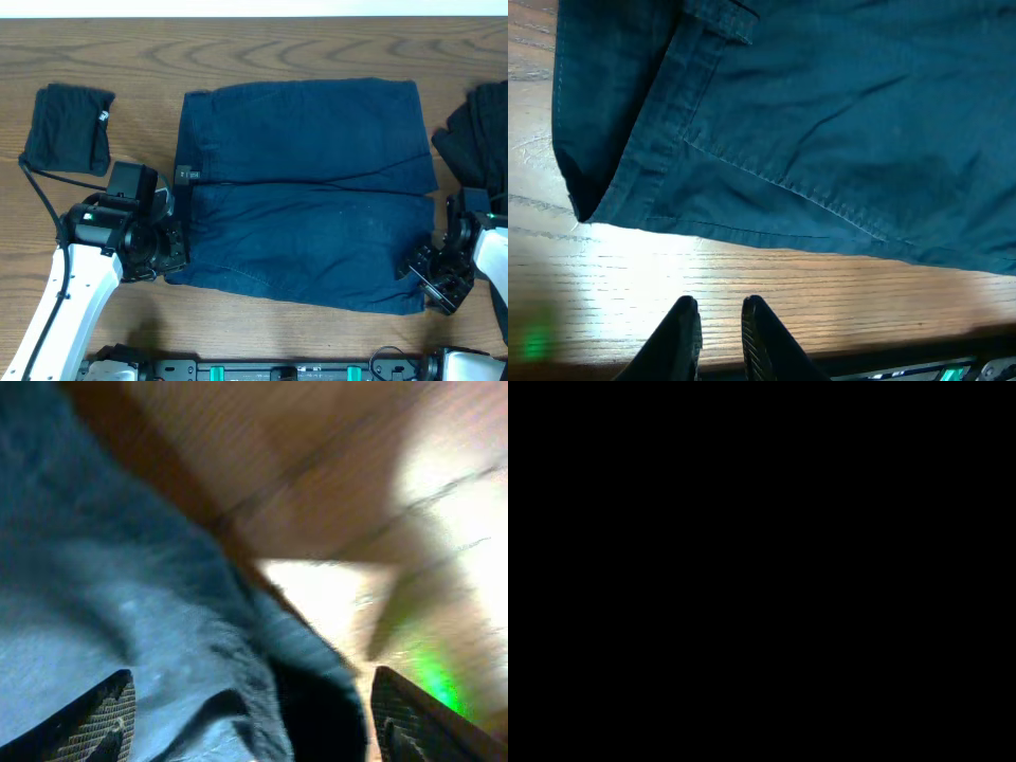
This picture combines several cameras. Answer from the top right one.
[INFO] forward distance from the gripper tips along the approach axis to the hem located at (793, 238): 111mm.
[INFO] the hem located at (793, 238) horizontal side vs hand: Right.
